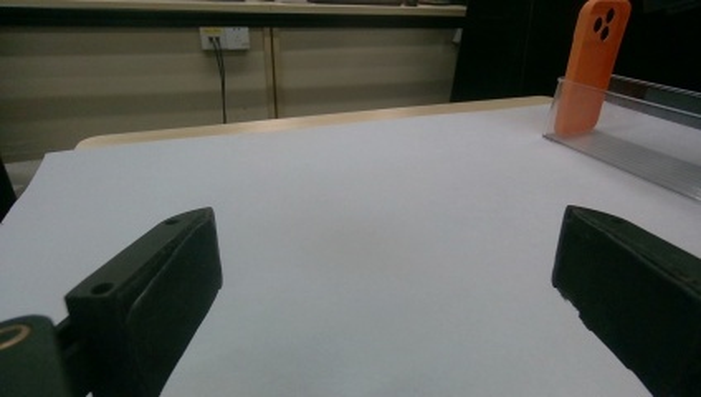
The surface at 169,151 has a depth from the camera of 14.8 in.
Of the surface at 432,101 and the surface at 131,106, the lower depth value goes to the surface at 131,106.
Measured from the camera, the tray wall at 635,156 is 14.5 in away.
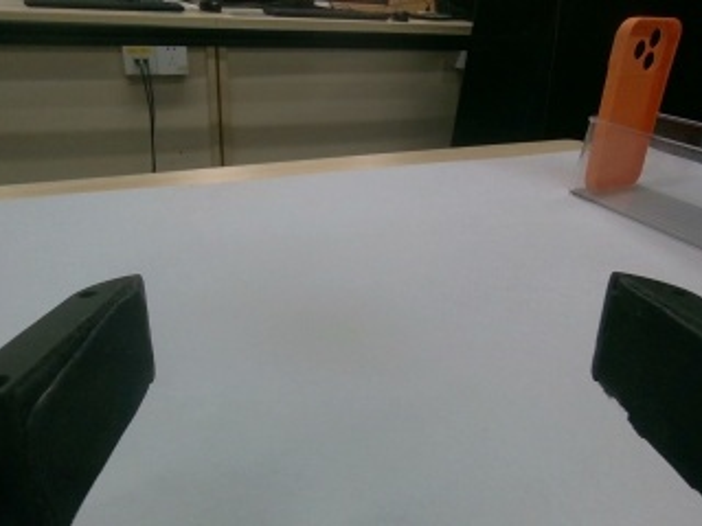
The tray at 694,207 has a depth from the camera of 15.3 in.
Of the surface at 606,130 and the surface at 200,299, the lower depth value goes to the surface at 200,299.
Measured from the camera, the surface at 646,202 is 16.5 in away.
